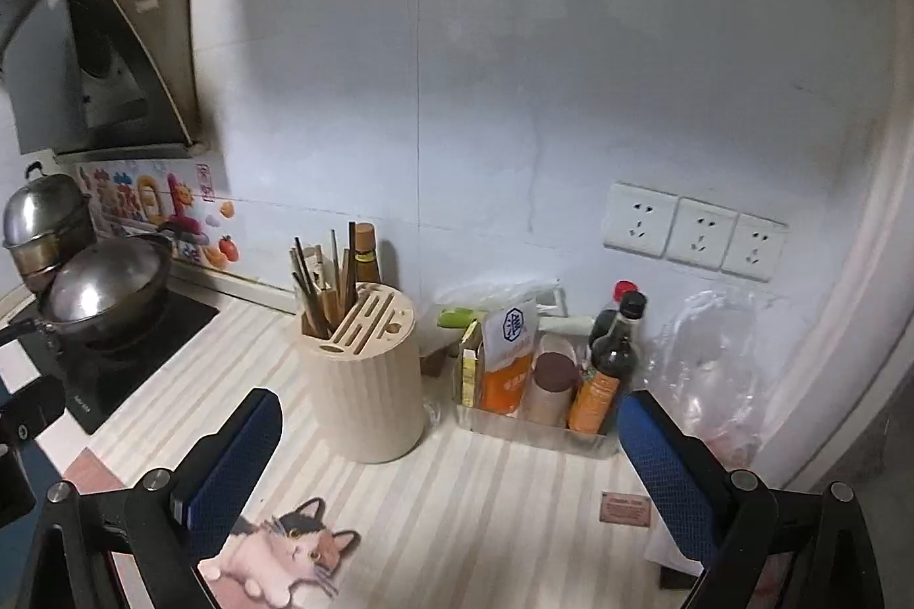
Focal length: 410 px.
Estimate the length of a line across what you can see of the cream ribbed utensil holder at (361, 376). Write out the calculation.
Real size ≈ 13.9 cm
Edges: (306, 384), (419, 364)
Apparent size = √((419 - 306)² + (384 - 364)²) = 115 px
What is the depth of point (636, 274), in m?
0.53
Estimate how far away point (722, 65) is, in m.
0.35
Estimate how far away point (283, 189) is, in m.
0.65
